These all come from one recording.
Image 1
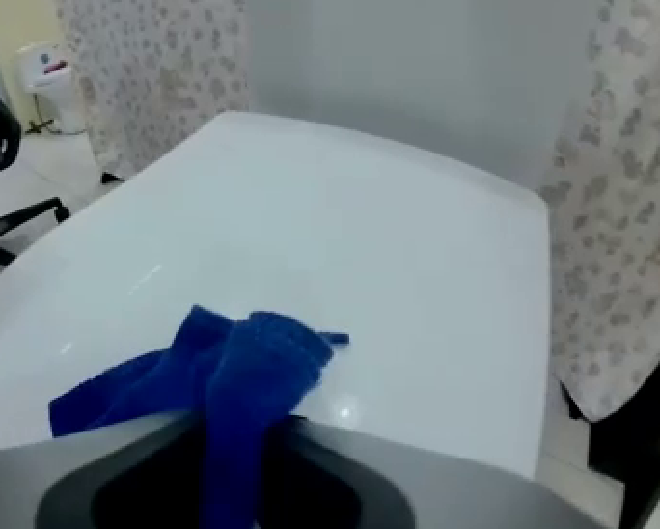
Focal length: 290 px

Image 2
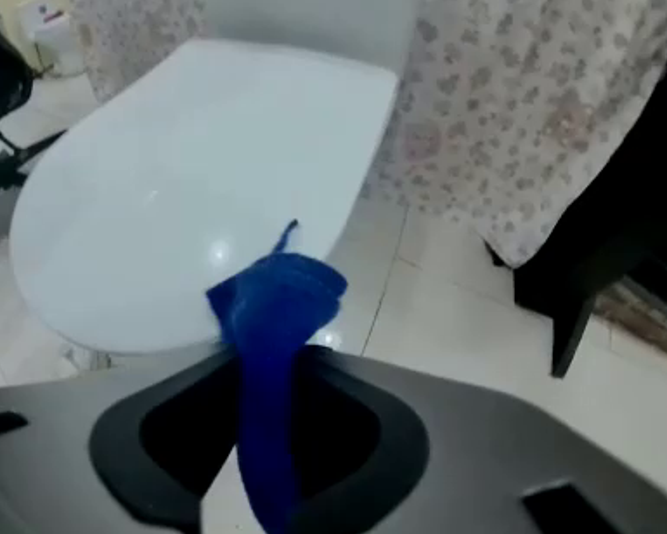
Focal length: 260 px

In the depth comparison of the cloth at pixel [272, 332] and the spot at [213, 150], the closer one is the cloth at pixel [272, 332].
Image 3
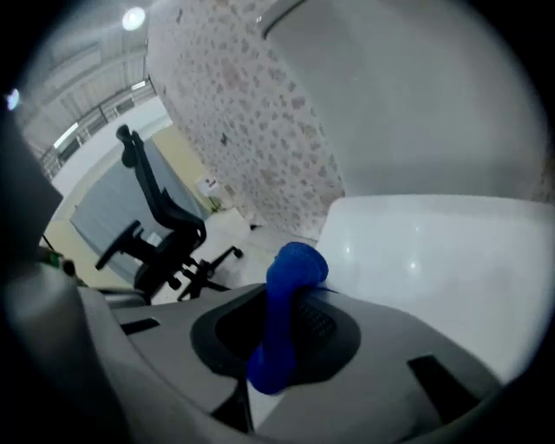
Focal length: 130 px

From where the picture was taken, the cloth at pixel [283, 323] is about 9.0 centimetres away.
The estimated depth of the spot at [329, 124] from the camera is 14.9 centimetres.
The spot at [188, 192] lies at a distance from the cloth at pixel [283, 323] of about 258.1 centimetres.
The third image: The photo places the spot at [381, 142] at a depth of 12.4 centimetres.
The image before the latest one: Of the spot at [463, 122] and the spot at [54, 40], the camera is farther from the spot at [54, 40].
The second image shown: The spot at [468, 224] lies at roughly 81.7 centimetres from the camera.
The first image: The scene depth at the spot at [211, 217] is 20.8 centimetres.
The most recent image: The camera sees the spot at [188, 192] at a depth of 204.6 centimetres.
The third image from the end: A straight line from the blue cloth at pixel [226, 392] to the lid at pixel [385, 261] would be 13.8 centimetres long.
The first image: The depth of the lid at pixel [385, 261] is 19.6 centimetres.
